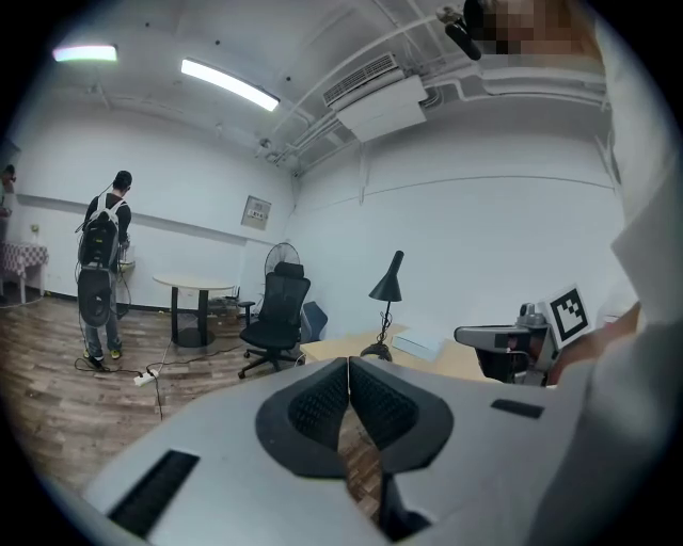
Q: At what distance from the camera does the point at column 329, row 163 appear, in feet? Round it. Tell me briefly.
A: Somewhere near 8 ft.
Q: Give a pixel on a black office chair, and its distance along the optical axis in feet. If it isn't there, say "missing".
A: column 275, row 315, 6 ft
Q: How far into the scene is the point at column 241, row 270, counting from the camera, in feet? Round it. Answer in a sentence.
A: It's roughly 9 ft from the lens.
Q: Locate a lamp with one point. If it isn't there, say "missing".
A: column 386, row 283
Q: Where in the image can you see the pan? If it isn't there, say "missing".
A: missing
